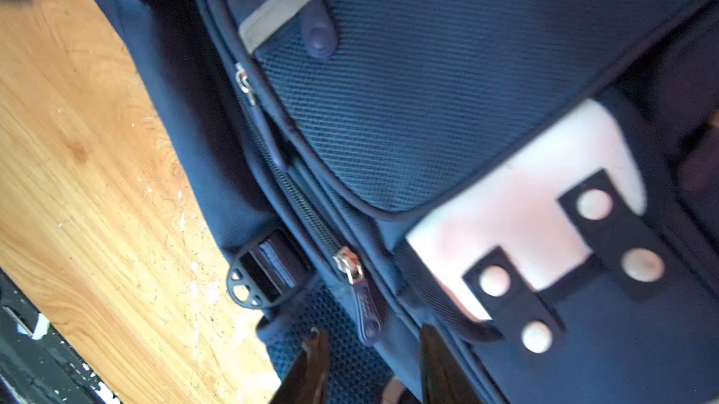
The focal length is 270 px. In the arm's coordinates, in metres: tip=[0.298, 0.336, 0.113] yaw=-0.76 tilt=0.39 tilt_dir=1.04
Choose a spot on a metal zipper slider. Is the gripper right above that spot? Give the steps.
Metal zipper slider: pixel (349, 266)
Going straight down, the gripper lands at: (381, 279)
Error right in the image ≈ -0.016 m
Error up in the image ≈ 0.008 m
Image right, in the arm's axes = (cos(yaw), sin(yaw)) = (cos(-0.76), sin(-0.76)) = (0.725, -0.689)
Image up, in the arm's axes = (-sin(yaw), cos(yaw)) = (0.689, 0.725)
Move = error right * image right + error up * image up = -0.016 * (0.725, -0.689) + 0.008 * (0.689, 0.725) = (-0.006, 0.017) m
Target = tip + move = (0.298, 0.336) + (-0.006, 0.017) = (0.292, 0.353) m
Length of the move = sqrt((-0.006)^2 + 0.017^2) = 0.018 m
Lined up (within 0.02 m)? 0.018 < 0.02, so yes
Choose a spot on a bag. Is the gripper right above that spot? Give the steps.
Bag: pixel (481, 155)
Going straight down, the gripper lands at: (381, 279)
Error right in the image ≈ 0.047 m
Error up in the image ≈ 0.060 m
Image right, in the arm's axes = (cos(yaw), sin(yaw)) = (cos(-0.76), sin(-0.76)) = (0.725, -0.689)
Image up, in the arm's axes = (-sin(yaw), cos(yaw)) = (0.689, 0.725)
Move = error right * image right + error up * image up = 0.047 * (0.725, -0.689) + 0.060 * (0.689, 0.725) = (0.075, 0.011) m
Target = tip + move = (0.298, 0.336) + (0.075, 0.011) = (0.373, 0.347) m
Length of the move = sqrt(0.075^2 + 0.011^2) = 0.076 m
Lined up (within 0.02 m)? 0.076 >= 0.02, so no
